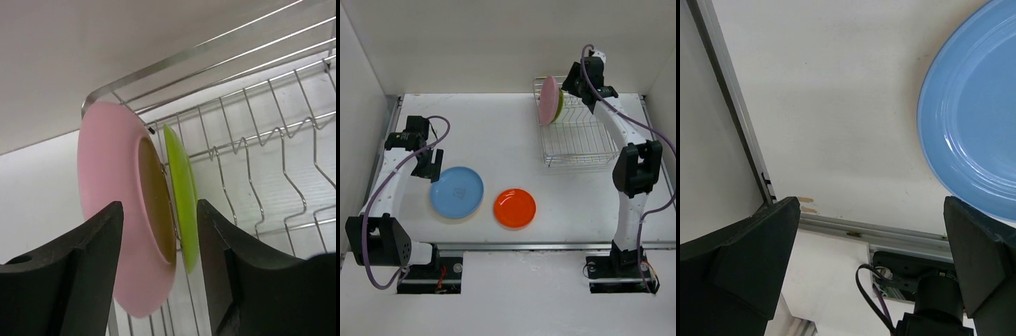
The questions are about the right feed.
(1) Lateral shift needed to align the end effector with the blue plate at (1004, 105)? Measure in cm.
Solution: right by 10.9 centimetres
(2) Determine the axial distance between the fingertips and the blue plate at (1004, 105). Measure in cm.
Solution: about 10.3 centimetres
